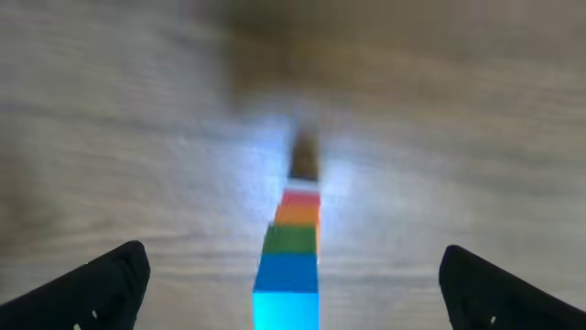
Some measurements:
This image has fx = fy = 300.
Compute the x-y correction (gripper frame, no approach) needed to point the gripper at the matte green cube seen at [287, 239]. 3 millimeters to the left; 25 millimeters down
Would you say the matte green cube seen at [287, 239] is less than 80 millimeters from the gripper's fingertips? Yes
